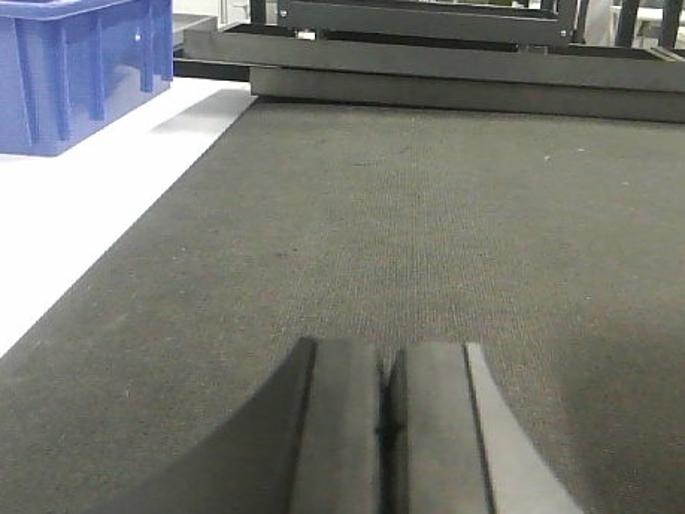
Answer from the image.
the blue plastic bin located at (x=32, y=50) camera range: 757 mm.
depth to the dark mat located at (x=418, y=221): 608 mm.
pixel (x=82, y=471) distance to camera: 315 mm.
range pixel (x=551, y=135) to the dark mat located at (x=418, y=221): 383 mm.
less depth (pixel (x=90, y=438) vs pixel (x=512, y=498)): Pixel (x=512, y=498).
